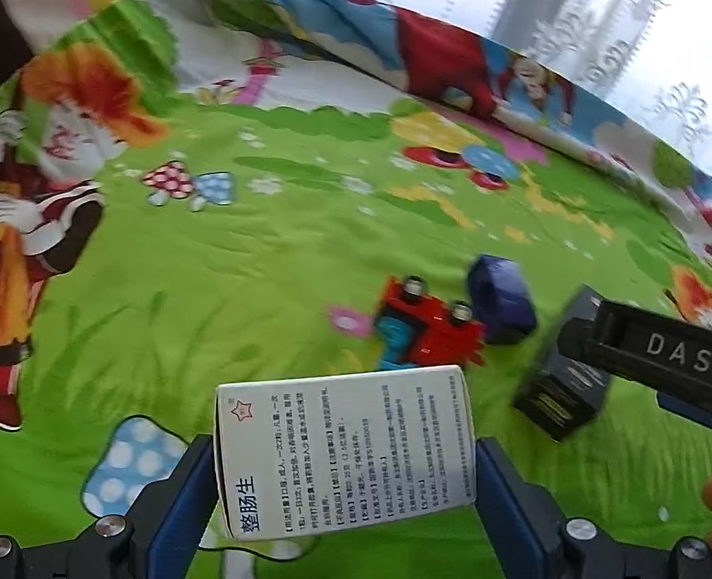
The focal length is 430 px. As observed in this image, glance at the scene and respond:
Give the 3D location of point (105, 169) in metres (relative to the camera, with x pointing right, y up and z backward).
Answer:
(-0.169, 0.086, -0.248)

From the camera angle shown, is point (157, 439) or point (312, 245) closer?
point (157, 439)

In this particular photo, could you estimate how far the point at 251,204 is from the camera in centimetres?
25.7

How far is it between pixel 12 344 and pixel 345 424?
0.607ft

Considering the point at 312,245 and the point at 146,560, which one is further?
the point at 312,245

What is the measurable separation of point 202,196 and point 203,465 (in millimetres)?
198

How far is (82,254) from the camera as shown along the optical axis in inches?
8.14

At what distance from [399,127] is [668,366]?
1.004ft

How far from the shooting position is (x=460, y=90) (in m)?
0.393

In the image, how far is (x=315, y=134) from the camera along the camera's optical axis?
320 mm

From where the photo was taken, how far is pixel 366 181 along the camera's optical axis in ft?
0.971

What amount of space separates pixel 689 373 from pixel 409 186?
24.0 cm

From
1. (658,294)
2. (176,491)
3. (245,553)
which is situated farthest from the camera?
(658,294)

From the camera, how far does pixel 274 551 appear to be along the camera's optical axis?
0.146m

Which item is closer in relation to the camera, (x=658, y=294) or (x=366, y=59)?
(x=658, y=294)

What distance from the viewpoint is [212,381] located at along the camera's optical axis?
7.29 inches

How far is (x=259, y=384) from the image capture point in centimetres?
9.9

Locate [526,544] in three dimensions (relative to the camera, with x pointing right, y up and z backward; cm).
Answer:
(3.5, -5.1, -7.0)

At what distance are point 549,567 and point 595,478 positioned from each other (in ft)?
0.589

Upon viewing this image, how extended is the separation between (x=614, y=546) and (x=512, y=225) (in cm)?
27.8

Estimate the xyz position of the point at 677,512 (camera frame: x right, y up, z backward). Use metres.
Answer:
(0.220, -0.142, -0.196)

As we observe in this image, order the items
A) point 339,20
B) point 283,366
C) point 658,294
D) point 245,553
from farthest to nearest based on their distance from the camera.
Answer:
1. point 339,20
2. point 658,294
3. point 283,366
4. point 245,553

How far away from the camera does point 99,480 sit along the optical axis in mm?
144
